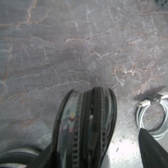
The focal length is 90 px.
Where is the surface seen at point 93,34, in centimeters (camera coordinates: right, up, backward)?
(1.5, 6.9, -13.9)

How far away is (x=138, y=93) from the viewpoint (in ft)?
0.468

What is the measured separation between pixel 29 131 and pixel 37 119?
15 mm

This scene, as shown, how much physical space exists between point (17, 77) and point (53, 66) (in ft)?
0.143

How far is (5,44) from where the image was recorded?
0.443 feet

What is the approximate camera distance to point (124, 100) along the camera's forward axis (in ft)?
0.464

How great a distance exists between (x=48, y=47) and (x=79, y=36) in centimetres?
4.4

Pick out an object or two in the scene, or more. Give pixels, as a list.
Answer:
- round clear zip pouch [86, 123]
- white cable coil [154, 116]

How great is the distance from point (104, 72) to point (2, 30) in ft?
0.439

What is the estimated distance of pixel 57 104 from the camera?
13.8 centimetres

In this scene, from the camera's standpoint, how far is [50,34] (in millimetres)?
137

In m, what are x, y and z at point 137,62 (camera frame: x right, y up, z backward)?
(0.090, 0.035, -0.143)

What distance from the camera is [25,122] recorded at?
5.35 inches

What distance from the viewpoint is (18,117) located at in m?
0.136

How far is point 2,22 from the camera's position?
135 millimetres
